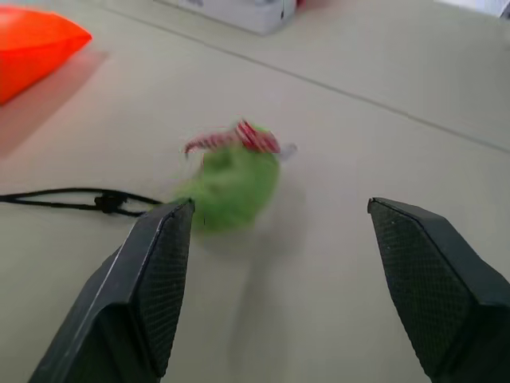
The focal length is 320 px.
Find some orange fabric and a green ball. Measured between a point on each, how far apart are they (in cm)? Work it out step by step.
Orange fabric: pixel (37, 40), depth ≈ 22.4 cm
Green ball: pixel (234, 183), depth ≈ 14.5 cm
Gap in the image plane ≈ 18.0 cm
Depth gap = 22.4 − 14.5 = 7.9 cm
Straight-line distance = √(gap in the image plane² + depth gap²) = √(18.0² + 7.9²) = 19.7 cm
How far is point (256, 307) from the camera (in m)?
0.137
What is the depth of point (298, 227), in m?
0.168
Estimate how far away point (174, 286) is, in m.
0.078
